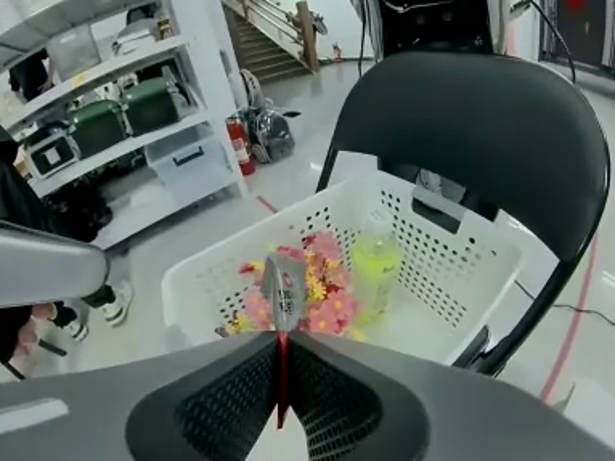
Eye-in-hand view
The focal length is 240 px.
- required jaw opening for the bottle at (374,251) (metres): 0.059
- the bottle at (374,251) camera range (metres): 0.282
